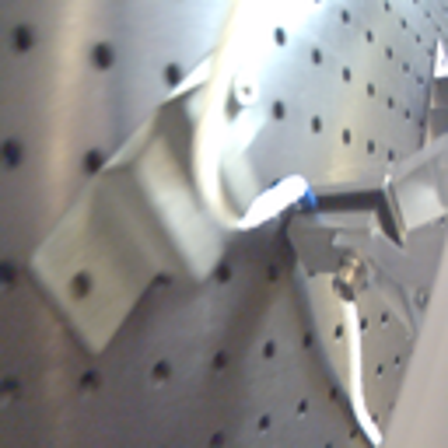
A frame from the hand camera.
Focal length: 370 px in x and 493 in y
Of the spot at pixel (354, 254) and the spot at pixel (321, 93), the spot at pixel (321, 93) is lower.
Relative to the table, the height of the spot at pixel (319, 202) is 1.8 cm.
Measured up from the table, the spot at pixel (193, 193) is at 2.7 cm.
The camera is 10.3 cm above the table.
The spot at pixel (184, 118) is 2.4 cm above the table.
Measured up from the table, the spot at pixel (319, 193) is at 1.9 cm.
